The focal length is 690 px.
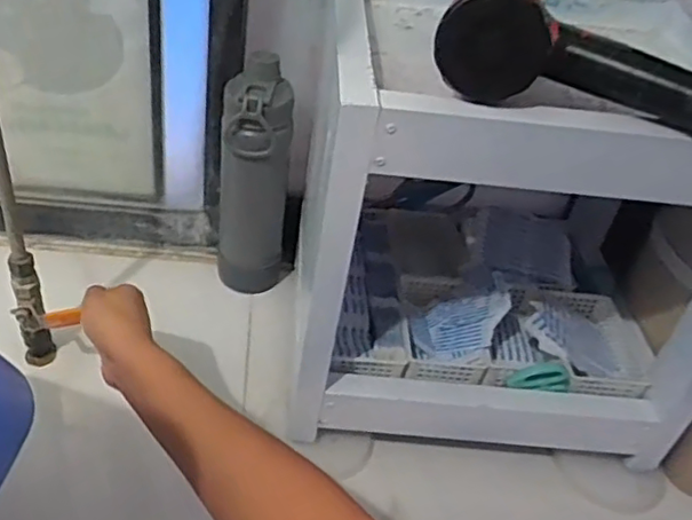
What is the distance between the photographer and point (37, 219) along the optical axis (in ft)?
2.579

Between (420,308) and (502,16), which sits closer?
(502,16)

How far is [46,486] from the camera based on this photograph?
60.8cm

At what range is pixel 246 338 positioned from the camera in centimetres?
75.4

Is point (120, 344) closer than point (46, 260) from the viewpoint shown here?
Yes

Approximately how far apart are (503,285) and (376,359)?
157 millimetres

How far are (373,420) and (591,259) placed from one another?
359mm

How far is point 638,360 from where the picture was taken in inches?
28.54

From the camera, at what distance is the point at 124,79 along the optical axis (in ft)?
2.312

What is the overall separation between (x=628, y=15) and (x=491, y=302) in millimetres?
307

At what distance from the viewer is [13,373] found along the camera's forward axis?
0.477 meters

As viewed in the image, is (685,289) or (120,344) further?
(685,289)

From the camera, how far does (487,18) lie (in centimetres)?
43.3

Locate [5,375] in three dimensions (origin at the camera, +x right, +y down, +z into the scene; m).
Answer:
(-0.239, 0.081, 0.461)

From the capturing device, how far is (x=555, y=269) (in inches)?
30.69

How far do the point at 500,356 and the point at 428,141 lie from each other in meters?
0.337

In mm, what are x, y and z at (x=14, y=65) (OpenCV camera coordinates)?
(-343, -200, 679)

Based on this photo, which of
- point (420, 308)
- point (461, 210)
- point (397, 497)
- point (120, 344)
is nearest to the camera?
point (120, 344)

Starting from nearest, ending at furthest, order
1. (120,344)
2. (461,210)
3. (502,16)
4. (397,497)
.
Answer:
1. (502,16)
2. (120,344)
3. (397,497)
4. (461,210)

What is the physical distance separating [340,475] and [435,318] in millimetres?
188

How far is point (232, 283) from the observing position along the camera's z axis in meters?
0.800

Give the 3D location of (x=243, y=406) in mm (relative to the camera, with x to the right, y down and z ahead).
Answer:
(-105, 147, 685)

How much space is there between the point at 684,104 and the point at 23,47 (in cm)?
59.0
